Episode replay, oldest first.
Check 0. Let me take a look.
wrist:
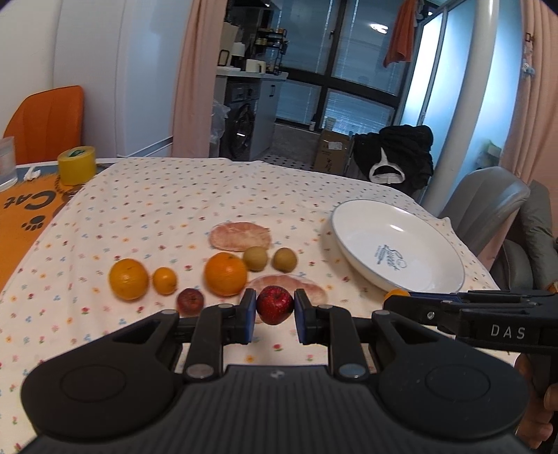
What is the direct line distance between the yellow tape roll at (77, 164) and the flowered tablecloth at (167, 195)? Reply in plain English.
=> The actual distance between the yellow tape roll at (77, 164) and the flowered tablecloth at (167, 195) is close to 19.6 cm.
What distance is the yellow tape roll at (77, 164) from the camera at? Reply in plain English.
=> The yellow tape roll at (77, 164) lies at roughly 34.6 cm from the camera.
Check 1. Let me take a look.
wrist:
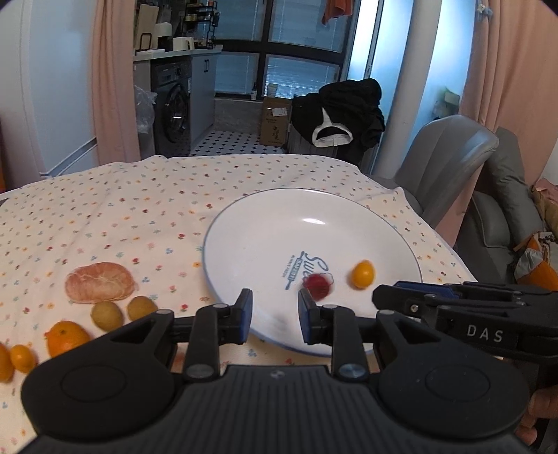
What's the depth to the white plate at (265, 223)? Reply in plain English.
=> The white plate at (265, 223) lies at roughly 28.1 cm from the camera.
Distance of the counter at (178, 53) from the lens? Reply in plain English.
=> The counter at (178, 53) sits 128.5 cm from the camera.
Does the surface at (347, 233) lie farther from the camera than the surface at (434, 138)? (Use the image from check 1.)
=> no
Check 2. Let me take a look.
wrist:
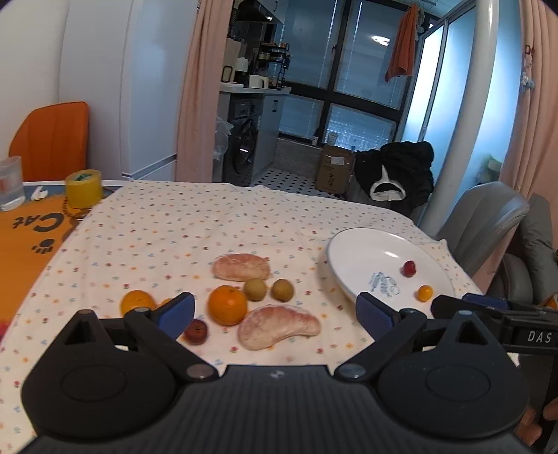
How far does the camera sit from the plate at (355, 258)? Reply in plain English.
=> Measured from the camera, the plate at (355, 258) is 38.5 cm away.
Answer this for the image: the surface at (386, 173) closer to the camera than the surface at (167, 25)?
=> no
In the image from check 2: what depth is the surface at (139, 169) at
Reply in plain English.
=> From where the picture was taken, the surface at (139, 169) is about 92.2 cm away.
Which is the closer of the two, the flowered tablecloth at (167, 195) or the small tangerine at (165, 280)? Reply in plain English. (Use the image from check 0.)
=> Between the flowered tablecloth at (167, 195) and the small tangerine at (165, 280), the one more in the foreground is the small tangerine.
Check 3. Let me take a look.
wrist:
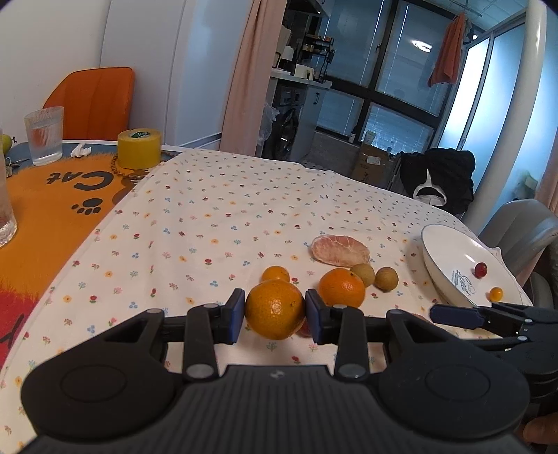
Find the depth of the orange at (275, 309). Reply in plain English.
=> Seen from the camera, the orange at (275, 309) lies at a depth of 13.5 cm.
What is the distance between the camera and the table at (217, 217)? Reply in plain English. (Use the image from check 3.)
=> The table at (217, 217) lies at roughly 30.9 cm from the camera.
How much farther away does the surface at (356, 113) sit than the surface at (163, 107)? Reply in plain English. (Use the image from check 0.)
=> Seen from the camera, the surface at (356, 113) lies further off than the surface at (163, 107) by about 155.5 cm.
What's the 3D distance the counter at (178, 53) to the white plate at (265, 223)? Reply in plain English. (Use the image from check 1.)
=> Measured in 3D, the distance from the counter at (178, 53) to the white plate at (265, 223) is 164.7 cm.
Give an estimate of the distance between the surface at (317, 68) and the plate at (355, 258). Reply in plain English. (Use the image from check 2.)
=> distance from the surface at (317, 68) to the plate at (355, 258) is roughly 271.3 cm
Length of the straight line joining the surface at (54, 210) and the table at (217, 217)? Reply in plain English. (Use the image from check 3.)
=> Between the surface at (54, 210) and the table at (217, 217), the distance is 22.6 cm.
